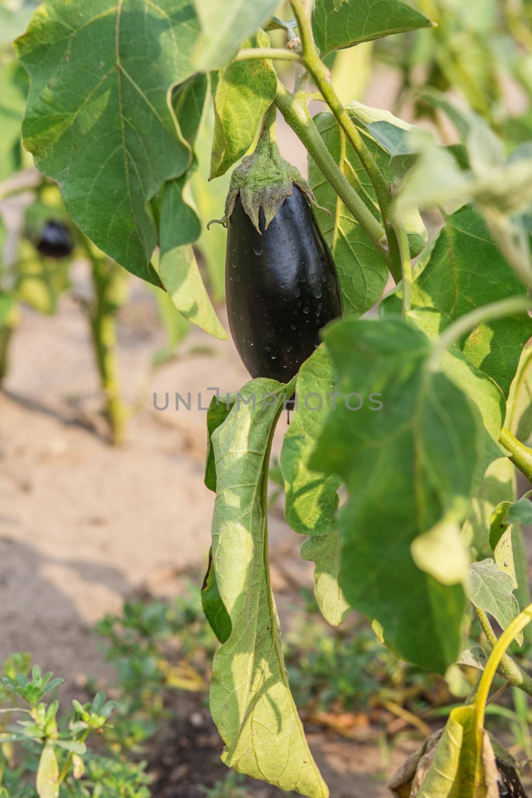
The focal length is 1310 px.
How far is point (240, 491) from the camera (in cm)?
81.4
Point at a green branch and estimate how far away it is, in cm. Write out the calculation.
Location: (328, 164)
Endpoints: (277, 83), (389, 260)
Size in the image = sqrt((389 - 277)**2 + (260 - 83)**2) = 209 px
Actual size ~ 13.0 cm
Distance = focal length * actual size / size in the image = 1310 * 13.0 / 209 = 81.5 cm
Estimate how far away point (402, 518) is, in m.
0.650
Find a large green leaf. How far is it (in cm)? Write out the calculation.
Location: (401, 479)
Endpoints: (394, 318), (413, 661)
Size in the image = sqrt((413 - 394)**2 + (661 - 318)**2) = 344 px
Actual size ~ 17.0 cm
Distance = focal length * actual size / size in the image = 1310 * 17.0 / 344 = 64.7 cm
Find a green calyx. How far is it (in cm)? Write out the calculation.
Location: (263, 179)
Endpoints: (251, 219), (274, 107)
Size in the image = sqrt((274 - 251)**2 + (219 - 107)**2) = 114 px
Actual size ~ 7.6 cm
Distance = focal length * actual size / size in the image = 1310 * 7.6 / 114 = 87.3 cm
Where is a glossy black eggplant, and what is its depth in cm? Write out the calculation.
Location: (278, 287)
Endpoints: (278, 380), (294, 185)
Size in the image = sqrt((294 - 278)**2 + (380 - 185)**2) = 196 px
Actual size ~ 13.0 cm
Distance = focal length * actual size / size in the image = 1310 * 13.0 / 196 = 86.9 cm
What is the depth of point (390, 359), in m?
0.648
